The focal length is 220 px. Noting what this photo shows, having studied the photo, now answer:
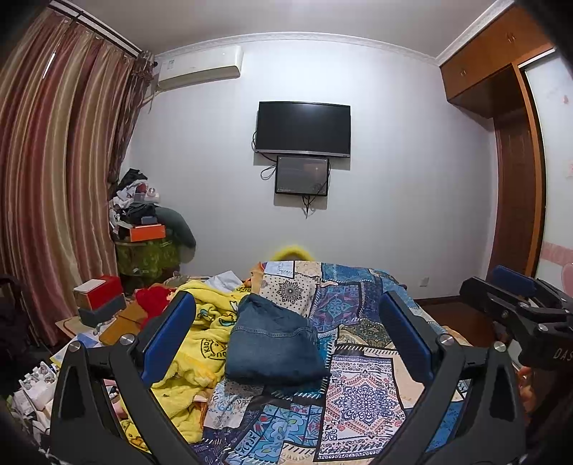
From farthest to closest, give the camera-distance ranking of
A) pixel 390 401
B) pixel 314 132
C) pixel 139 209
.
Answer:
1. pixel 314 132
2. pixel 139 209
3. pixel 390 401

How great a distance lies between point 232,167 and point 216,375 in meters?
1.460

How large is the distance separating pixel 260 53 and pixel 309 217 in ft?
4.882

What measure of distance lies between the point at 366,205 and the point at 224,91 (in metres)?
1.473

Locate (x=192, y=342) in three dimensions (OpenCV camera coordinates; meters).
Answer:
(-0.242, 0.288, 0.480)

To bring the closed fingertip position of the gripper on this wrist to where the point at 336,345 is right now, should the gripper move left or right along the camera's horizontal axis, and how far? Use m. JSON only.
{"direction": "right", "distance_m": 0.133}

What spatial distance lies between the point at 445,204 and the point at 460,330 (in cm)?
109.4

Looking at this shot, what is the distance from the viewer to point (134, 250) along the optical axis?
121.8 cm

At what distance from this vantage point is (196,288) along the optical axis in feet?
2.043

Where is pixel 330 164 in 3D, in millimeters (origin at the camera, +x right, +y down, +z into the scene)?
(333, -509, 1555)

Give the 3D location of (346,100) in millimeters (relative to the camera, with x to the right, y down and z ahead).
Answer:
(479, -1038, 1453)

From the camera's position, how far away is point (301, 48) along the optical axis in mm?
1374

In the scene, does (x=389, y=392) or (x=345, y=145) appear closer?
(x=389, y=392)

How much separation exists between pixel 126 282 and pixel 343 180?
1.837 meters

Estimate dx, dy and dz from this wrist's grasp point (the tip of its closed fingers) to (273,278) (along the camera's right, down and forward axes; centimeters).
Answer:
(-4.8, 14.1, 69.6)

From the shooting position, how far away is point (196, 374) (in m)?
0.370

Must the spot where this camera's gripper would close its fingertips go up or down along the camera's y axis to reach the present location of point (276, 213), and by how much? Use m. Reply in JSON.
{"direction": "up", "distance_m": 0.180}

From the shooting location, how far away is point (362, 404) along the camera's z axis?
12.39 inches

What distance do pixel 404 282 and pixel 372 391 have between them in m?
1.596

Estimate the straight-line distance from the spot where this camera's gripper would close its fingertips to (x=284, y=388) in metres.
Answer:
0.403

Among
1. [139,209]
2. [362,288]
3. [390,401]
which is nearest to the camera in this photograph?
[390,401]

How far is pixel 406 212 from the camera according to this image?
62.53 inches

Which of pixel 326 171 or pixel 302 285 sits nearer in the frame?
pixel 302 285

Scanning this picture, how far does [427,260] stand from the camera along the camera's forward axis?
5.409ft

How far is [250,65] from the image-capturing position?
1.422 m

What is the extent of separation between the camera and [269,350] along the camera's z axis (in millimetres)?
425
